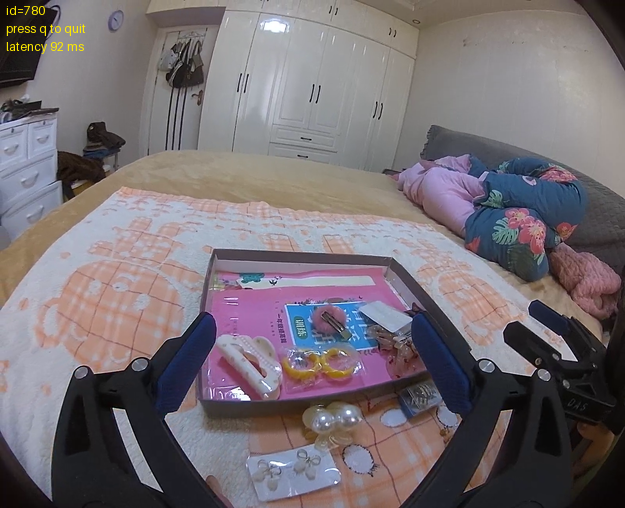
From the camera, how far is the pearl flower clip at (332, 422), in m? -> About 0.146 meters
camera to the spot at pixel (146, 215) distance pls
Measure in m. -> About 0.436 meters
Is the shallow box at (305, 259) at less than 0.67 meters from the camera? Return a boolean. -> True
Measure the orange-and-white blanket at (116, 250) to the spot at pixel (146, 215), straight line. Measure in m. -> About 0.155 meters
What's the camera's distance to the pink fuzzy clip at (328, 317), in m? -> About 0.261 meters
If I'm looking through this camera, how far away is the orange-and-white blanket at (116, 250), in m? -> About 0.306 meters
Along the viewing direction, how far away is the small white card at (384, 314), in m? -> About 0.292 meters
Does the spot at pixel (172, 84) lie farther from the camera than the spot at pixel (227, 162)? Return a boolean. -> True
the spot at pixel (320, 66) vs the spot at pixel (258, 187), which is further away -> The spot at pixel (320, 66)
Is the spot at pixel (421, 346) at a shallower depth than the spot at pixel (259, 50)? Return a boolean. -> True
